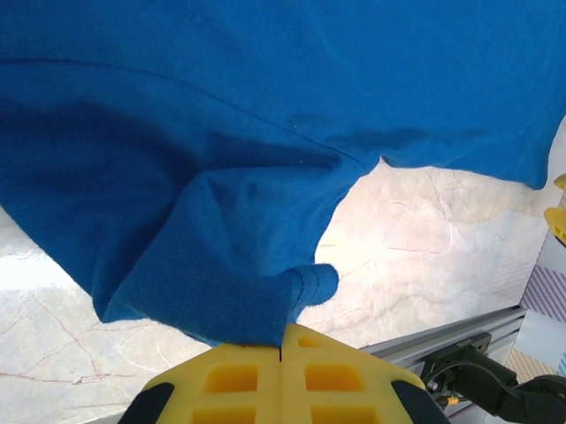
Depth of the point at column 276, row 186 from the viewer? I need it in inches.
It's about 6.8 in away.
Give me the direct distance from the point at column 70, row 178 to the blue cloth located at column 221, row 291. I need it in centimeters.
Estimated: 8.0 cm.
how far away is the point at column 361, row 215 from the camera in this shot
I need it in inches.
Around 9.8 in.
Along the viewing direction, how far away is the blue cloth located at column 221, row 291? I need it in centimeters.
I'd say 8.7 cm.
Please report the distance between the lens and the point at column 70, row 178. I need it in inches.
About 5.0 in.
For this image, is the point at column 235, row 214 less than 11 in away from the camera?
yes
